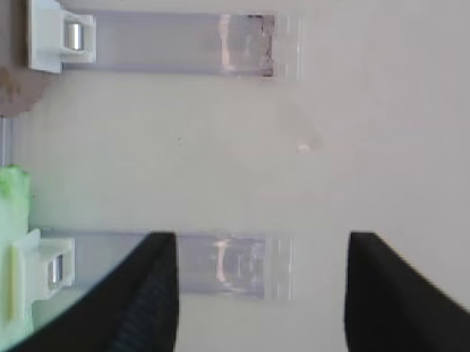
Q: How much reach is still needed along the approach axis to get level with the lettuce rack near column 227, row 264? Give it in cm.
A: approximately 17.0 cm
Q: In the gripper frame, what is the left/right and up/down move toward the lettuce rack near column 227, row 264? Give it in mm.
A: left: 19 mm, then down: 109 mm
